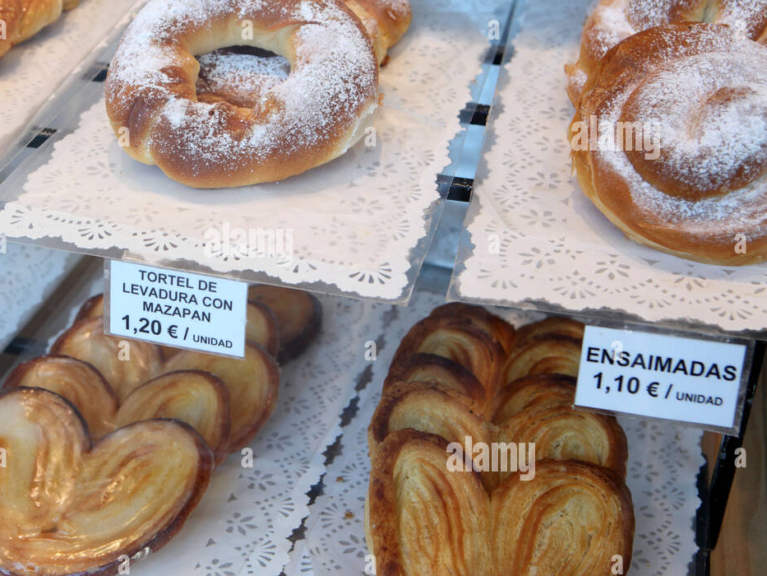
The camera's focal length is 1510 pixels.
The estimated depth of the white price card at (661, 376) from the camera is 25.5 in.
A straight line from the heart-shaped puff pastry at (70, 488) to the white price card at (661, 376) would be 11.2 in long.
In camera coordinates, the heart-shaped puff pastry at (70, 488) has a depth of 28.9 in.
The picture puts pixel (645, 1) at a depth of 28.6 in.
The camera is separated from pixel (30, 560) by 27.9 in.
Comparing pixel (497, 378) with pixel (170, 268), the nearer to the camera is pixel (170, 268).
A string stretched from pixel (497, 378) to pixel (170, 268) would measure 8.4 in.
